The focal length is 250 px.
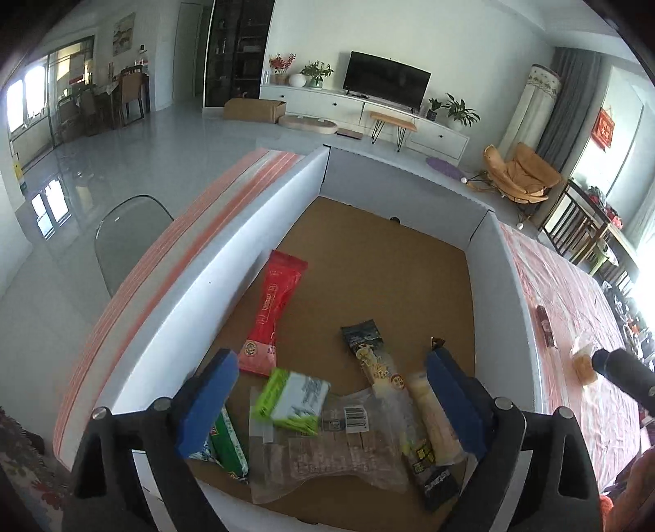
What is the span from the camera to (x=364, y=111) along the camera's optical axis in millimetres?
2197

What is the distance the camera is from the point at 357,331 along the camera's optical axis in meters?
0.25

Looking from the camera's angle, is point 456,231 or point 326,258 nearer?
point 326,258

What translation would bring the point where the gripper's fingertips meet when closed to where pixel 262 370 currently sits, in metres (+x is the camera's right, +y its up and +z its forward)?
(-0.060, -0.044, 0.075)

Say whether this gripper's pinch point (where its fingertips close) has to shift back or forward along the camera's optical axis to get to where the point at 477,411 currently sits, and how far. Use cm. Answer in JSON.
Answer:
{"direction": "back", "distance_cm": 6.7}

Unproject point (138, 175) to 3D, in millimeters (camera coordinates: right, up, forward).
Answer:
(-1525, 835, 1428)

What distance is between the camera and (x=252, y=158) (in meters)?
0.48

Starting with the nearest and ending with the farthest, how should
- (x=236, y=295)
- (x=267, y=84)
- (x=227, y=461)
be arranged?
(x=227, y=461), (x=236, y=295), (x=267, y=84)

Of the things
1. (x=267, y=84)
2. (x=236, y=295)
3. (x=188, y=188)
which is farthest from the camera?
(x=267, y=84)

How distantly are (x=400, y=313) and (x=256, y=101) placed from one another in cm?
272.7

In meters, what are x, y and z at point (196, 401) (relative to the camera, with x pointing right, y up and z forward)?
(-0.045, -0.040, 0.068)

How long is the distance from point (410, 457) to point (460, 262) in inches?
12.43

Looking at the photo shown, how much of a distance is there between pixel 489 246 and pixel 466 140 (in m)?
2.67

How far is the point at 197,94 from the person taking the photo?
282.1 cm

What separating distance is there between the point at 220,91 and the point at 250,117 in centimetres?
76.7

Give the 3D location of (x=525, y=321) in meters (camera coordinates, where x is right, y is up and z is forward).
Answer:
(0.204, -0.042, 0.205)

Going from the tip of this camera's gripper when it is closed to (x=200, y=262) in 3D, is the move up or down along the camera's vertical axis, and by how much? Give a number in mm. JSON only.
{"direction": "up", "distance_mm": 48}

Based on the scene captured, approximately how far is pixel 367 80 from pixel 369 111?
0.40m

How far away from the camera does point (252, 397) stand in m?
0.19

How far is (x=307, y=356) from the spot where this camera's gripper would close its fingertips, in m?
0.10

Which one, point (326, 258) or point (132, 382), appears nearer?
point (132, 382)

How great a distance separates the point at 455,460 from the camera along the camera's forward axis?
0.17m

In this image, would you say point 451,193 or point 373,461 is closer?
point 373,461

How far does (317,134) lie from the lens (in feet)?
7.23

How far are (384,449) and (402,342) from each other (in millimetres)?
118

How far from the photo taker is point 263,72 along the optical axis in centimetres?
202.8

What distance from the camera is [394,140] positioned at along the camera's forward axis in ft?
7.68
